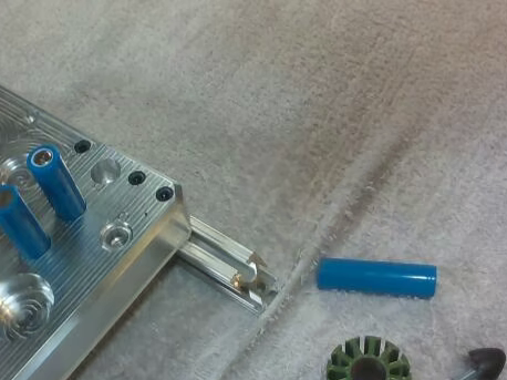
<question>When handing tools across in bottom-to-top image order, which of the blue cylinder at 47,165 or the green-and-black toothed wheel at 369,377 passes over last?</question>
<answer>the blue cylinder</answer>
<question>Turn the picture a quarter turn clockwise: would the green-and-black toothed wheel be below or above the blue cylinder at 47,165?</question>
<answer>below</answer>
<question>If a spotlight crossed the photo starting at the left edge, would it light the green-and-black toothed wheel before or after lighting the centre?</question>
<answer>after</answer>
